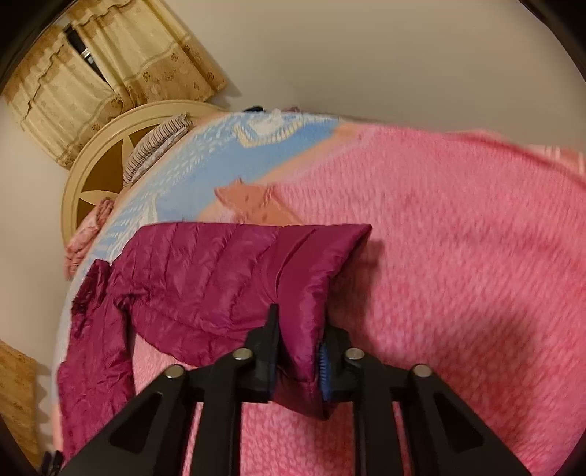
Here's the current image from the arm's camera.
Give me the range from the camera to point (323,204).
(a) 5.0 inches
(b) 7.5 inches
b
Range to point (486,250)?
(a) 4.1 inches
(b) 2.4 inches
a
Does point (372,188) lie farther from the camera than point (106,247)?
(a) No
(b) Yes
a
